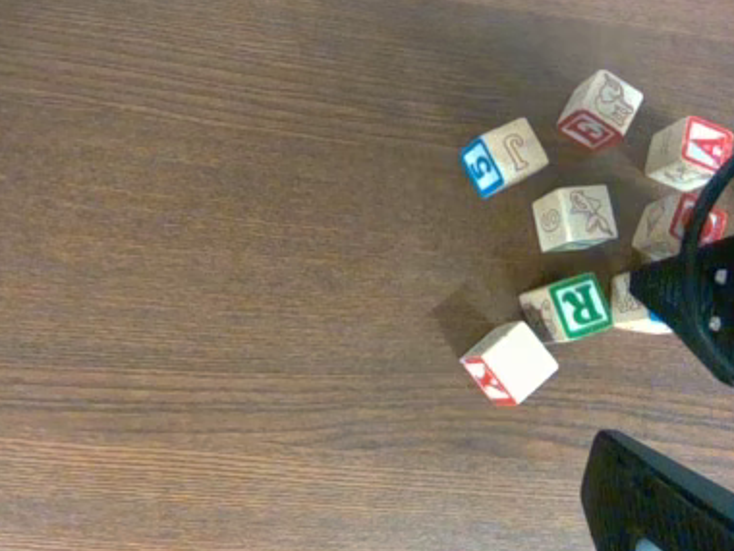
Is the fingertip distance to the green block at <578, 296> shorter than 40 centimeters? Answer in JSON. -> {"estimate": true}
